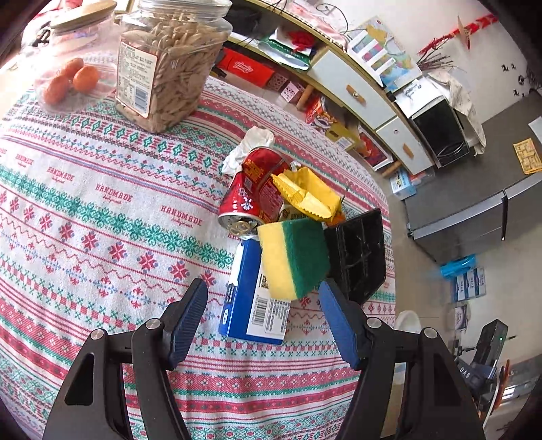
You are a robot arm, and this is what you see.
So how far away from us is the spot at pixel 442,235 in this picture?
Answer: around 1.107 m
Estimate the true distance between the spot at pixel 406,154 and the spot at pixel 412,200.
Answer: around 0.450 m
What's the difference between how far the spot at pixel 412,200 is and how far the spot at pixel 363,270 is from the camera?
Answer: around 1.066 m
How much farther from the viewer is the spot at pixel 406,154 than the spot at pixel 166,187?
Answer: around 0.854 m
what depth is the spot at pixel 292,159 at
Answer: around 0.302 m
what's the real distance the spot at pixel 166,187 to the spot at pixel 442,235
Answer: around 1.672 m
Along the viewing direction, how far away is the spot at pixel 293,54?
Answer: around 0.681 m
